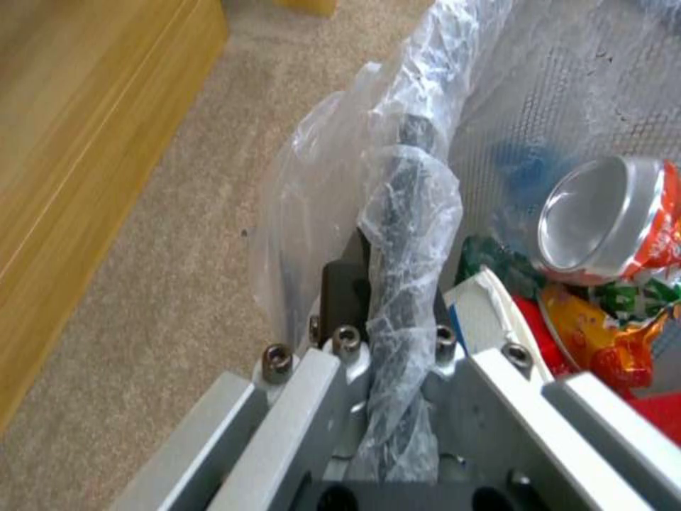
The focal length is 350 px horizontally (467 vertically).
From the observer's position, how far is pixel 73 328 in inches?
15.37

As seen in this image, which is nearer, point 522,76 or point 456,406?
point 456,406

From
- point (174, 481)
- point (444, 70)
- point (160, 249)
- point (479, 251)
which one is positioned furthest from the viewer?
point (160, 249)

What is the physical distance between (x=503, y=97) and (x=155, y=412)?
374 millimetres

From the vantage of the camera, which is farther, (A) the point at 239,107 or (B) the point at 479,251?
(A) the point at 239,107

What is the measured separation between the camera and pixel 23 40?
1.488ft

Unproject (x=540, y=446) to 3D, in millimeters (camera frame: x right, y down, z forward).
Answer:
(38, 27, 65)

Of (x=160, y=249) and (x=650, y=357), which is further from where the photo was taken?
(x=160, y=249)

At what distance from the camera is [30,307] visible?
35.6 cm

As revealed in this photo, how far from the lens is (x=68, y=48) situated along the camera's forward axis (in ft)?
1.45

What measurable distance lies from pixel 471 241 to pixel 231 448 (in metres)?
0.19

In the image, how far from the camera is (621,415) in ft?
0.23

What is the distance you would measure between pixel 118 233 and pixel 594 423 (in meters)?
0.50

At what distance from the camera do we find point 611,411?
0.230 feet

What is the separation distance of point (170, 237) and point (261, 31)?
0.30m

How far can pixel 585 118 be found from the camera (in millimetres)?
173

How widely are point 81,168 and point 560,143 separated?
45.3 centimetres

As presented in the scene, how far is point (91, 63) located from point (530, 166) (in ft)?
1.66

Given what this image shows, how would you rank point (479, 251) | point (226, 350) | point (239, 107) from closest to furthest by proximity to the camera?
1. point (479, 251)
2. point (226, 350)
3. point (239, 107)

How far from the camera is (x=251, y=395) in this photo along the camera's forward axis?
0.08m

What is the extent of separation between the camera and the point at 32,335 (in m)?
0.36

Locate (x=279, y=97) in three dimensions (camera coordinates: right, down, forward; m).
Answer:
(-0.090, -0.178, 0.509)

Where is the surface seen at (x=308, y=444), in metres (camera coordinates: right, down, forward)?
(-0.007, 0.030, 0.073)
